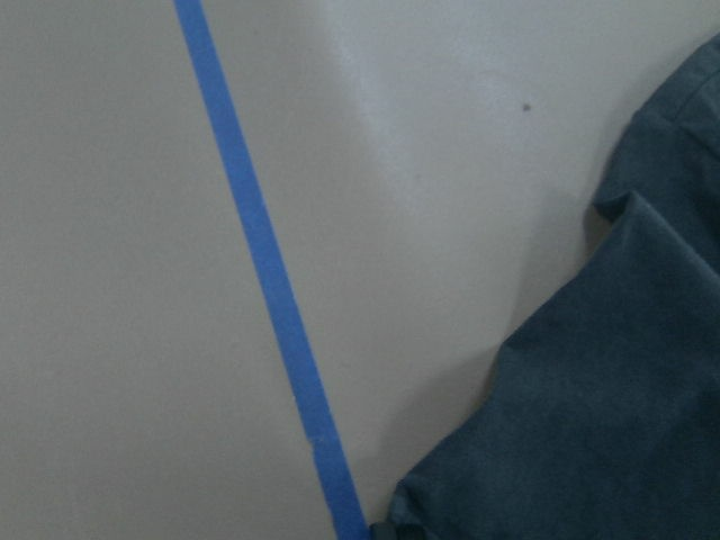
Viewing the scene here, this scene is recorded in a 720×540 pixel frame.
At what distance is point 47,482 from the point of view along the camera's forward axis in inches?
6.17

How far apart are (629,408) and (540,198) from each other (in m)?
0.09

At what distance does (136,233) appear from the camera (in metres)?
0.18

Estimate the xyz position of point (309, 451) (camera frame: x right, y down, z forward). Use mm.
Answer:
(-16, 58, 170)

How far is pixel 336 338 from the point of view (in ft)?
0.59

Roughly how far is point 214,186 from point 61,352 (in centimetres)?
7.4

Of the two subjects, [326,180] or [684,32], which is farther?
[684,32]

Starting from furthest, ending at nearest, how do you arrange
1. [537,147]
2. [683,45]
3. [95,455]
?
1. [683,45]
2. [537,147]
3. [95,455]

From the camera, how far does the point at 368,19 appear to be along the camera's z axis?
8.57 inches

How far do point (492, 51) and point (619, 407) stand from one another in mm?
152

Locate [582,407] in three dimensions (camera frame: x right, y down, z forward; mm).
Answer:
(77, 47, 183)

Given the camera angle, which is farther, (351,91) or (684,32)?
(684,32)

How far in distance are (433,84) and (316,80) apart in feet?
0.16

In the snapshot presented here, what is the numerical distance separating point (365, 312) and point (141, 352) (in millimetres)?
75

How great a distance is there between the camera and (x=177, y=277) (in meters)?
0.18

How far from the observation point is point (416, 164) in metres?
0.20

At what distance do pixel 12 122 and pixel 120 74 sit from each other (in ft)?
0.13

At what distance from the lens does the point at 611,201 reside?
20.8 centimetres

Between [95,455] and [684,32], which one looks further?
[684,32]

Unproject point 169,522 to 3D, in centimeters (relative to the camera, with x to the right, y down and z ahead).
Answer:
(-5.8, 7.6, 15.9)

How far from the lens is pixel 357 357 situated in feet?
0.59

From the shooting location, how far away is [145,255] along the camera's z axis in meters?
0.18

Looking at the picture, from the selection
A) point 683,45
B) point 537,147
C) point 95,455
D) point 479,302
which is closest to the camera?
point 95,455
